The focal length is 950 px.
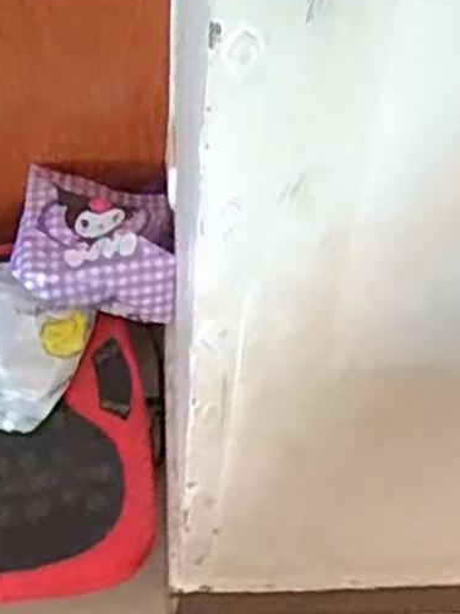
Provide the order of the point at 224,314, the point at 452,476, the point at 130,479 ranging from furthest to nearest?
the point at 130,479, the point at 452,476, the point at 224,314

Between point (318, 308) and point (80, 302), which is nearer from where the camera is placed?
point (318, 308)

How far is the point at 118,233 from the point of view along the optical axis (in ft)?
4.288

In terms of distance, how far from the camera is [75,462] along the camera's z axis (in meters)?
1.246

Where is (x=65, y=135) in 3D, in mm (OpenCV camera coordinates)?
(-250, -260, 1409)

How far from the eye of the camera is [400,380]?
35.20 inches

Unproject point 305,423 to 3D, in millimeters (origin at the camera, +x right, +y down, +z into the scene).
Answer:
(71, 110, 924)

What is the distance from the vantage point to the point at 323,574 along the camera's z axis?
1.197m

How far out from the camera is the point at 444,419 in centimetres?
95.6

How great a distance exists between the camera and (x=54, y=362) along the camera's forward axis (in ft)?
4.229

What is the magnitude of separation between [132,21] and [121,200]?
270 mm

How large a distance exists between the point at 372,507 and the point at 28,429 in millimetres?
469

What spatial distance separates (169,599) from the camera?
1.260 m

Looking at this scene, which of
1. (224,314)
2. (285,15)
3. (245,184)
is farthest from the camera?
(224,314)

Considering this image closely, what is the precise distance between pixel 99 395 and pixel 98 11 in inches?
20.90

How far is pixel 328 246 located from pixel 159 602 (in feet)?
2.368

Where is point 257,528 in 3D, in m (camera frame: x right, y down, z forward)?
(0.030, 0.248, 1.091)

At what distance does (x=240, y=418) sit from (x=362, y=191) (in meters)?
0.300

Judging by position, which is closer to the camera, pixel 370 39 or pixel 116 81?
pixel 370 39

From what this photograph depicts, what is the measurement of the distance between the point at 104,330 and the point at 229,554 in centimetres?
39.5

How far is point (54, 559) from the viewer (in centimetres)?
119.8

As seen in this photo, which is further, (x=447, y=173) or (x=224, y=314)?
(x=224, y=314)

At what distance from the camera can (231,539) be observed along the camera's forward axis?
111.0 cm
